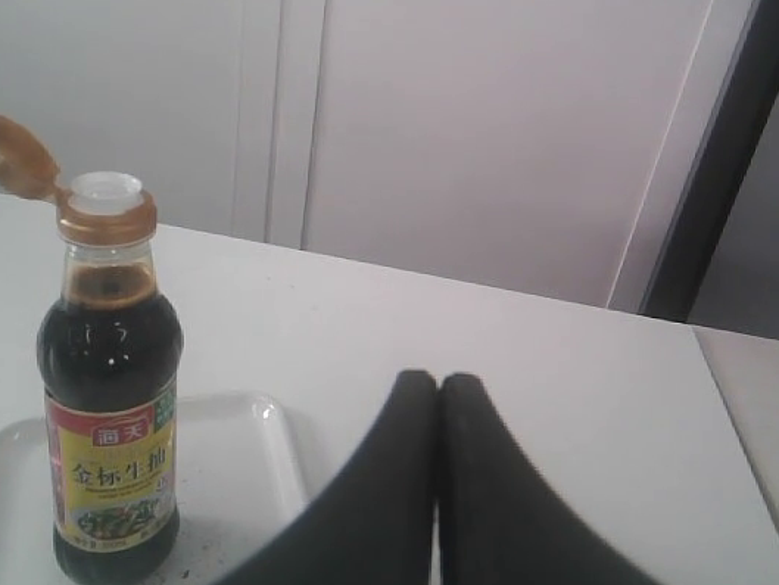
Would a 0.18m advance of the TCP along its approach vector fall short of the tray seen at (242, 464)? Yes.
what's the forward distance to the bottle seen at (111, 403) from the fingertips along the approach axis The bottle seen at (111, 403): 0.202m.
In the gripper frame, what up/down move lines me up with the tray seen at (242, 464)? You'd move 0.256m down.
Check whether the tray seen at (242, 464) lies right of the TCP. No.
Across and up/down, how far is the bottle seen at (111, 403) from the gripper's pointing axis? You'd move 0.155m to the left and 0.128m down.
